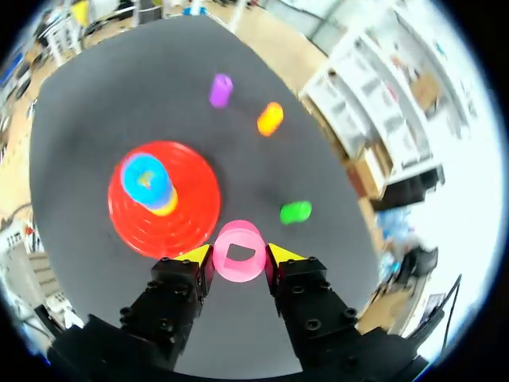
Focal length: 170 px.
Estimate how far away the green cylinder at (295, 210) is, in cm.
27.2
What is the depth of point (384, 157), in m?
1.13
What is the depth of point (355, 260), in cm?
32.7
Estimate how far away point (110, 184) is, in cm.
19.1
